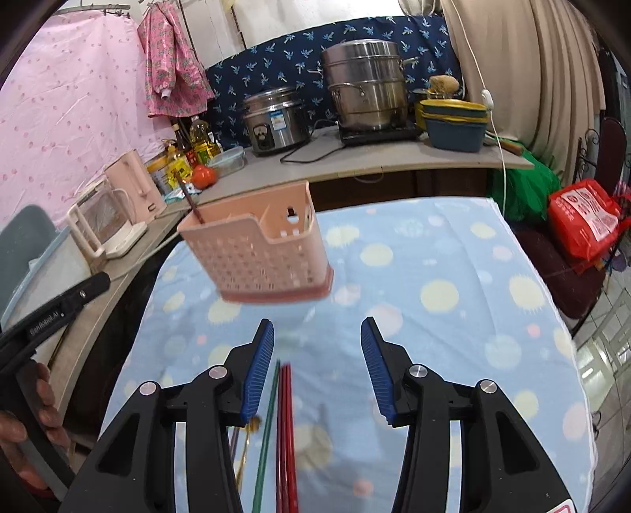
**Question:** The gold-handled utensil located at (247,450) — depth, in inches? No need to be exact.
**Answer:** 8 inches

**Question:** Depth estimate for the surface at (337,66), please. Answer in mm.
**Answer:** 567 millimetres

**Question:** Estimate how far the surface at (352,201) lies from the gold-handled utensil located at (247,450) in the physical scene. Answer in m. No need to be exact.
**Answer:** 0.71 metres

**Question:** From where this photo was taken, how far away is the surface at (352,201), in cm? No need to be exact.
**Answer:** 75 centimetres

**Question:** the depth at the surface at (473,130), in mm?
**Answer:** 497 millimetres

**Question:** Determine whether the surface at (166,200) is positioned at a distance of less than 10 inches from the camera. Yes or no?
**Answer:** no

